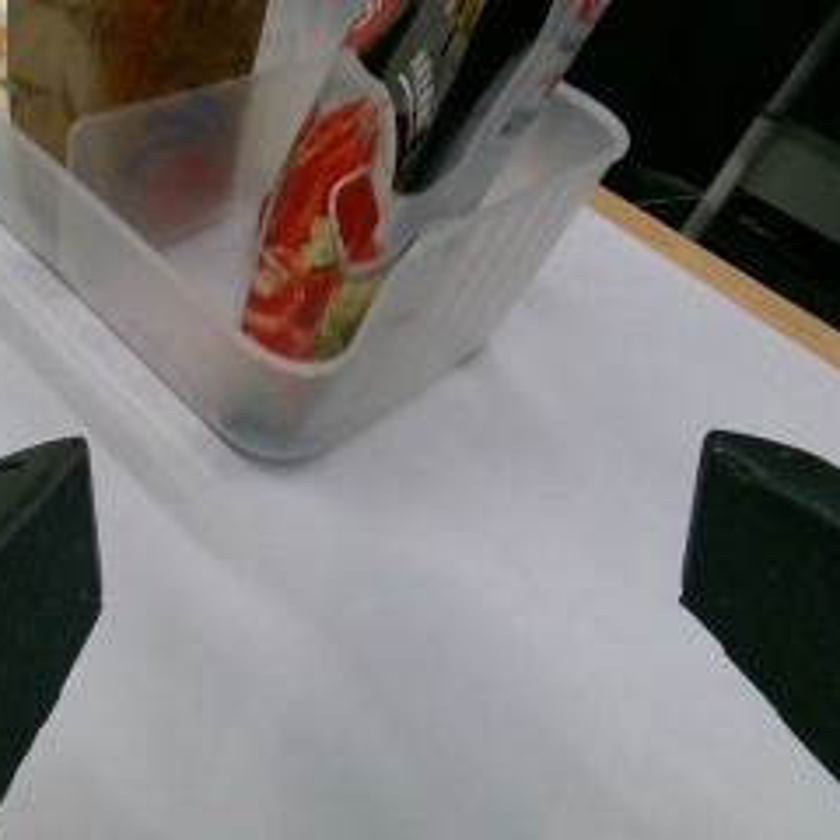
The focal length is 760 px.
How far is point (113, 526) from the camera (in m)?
0.211
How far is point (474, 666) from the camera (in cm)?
20.7
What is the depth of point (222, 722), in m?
0.182
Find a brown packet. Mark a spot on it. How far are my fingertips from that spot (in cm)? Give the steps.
Where the fingertips would meet: pixel (387, 464), depth ≈ 11.2 cm
Brown packet: pixel (103, 54), depth ≈ 21.6 cm
Forward = object depth - fingertip depth = 21.6 - 11.2 = 10.4 cm
Right of the fingertips ≈ -7.3 cm
Down from the fingertips ≈ -11.1 cm
Total distance = sqrt(forward^2 + right^2 + down^2) = sqrt(10.4^2 + (-7.3)^2 + (-11.1)^2) = 16.9 cm
